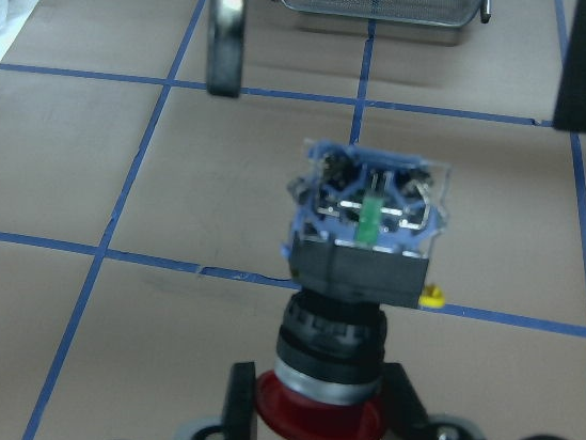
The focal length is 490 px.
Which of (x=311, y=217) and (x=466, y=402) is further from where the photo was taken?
(x=466, y=402)

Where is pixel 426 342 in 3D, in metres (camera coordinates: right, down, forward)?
(0.121, 0.111, 0.454)

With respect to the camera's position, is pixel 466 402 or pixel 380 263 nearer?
pixel 380 263

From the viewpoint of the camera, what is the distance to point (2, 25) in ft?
2.356

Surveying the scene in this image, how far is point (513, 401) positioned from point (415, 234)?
375 mm

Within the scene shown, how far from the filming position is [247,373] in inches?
5.89

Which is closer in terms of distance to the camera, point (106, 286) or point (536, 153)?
point (106, 286)

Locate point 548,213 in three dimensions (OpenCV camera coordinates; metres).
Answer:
(0.262, -0.007, 0.514)

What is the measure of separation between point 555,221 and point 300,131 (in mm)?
285

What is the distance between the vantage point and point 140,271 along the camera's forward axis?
0.493 meters

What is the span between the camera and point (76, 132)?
1.900 feet

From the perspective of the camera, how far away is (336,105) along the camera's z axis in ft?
1.928

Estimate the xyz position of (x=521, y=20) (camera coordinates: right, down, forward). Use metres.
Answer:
(0.298, -0.260, 0.647)

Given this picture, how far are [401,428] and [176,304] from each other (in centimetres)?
37.8

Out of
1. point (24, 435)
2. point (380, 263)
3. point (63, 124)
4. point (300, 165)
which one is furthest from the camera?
point (63, 124)

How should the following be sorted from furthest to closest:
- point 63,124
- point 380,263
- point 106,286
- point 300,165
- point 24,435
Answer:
point 63,124 > point 300,165 > point 106,286 > point 24,435 > point 380,263

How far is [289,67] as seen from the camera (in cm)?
61.8

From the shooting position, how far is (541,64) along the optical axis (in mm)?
609

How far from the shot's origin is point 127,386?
1.448 ft

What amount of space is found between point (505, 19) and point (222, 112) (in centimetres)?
39.0

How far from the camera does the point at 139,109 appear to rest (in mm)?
593

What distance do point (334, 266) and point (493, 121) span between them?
1.682ft

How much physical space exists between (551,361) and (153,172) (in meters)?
0.437
